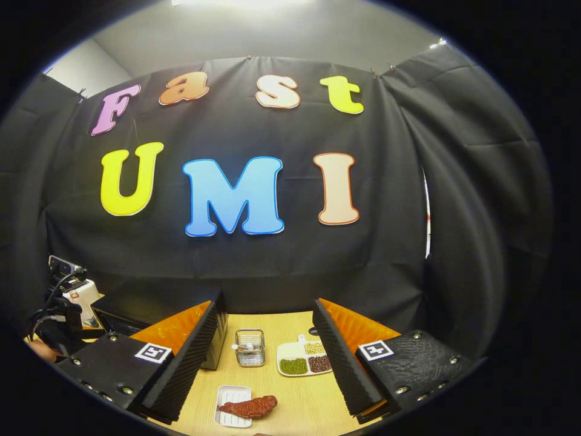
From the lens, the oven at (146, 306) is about 54.5 cm away.
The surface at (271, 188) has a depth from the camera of 65.9 cm.
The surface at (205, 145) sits 60.4 cm from the camera.
